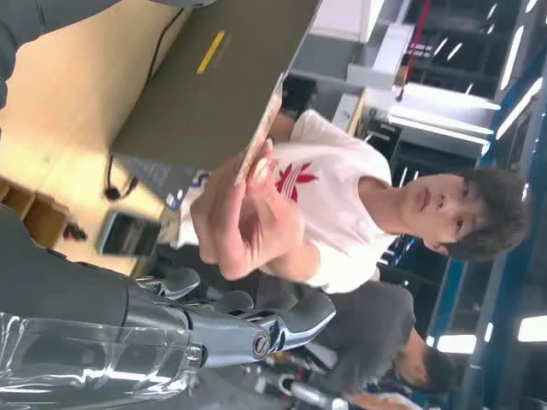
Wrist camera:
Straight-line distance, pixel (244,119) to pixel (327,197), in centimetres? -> 42.1 centimetres
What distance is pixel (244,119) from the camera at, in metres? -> 0.429 metres
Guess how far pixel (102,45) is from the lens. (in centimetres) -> 47.1 centimetres
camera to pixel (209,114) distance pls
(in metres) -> 0.465 metres
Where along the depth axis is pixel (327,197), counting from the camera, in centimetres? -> 81.4 centimetres
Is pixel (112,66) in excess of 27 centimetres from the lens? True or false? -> true
